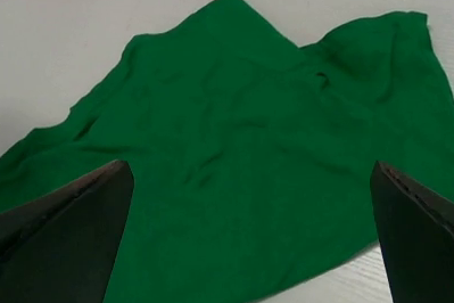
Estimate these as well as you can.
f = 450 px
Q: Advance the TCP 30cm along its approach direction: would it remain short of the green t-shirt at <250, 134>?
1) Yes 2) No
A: 2) No
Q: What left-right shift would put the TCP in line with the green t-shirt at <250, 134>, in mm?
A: 13mm left
